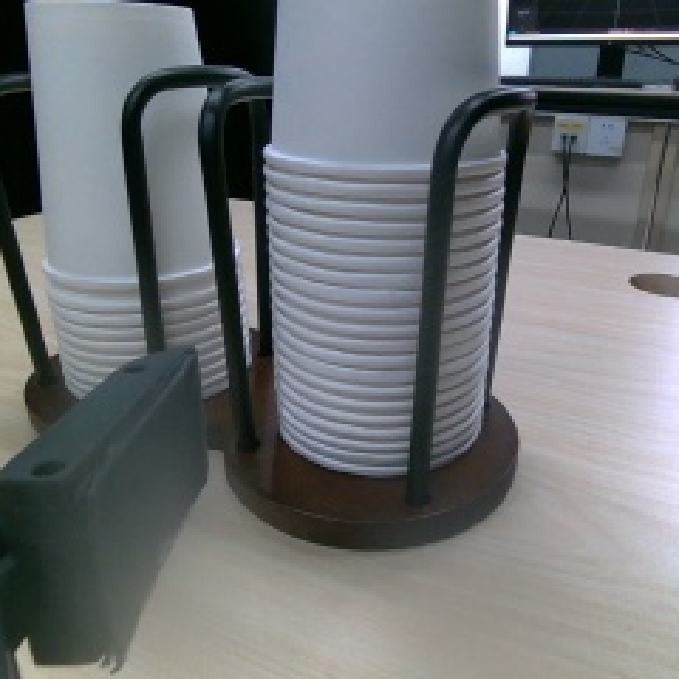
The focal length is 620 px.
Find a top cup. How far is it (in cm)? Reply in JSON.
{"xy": [383, 60], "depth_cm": 15.3}
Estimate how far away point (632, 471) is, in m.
0.224
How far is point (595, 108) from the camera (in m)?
1.442
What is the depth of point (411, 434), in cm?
17.9
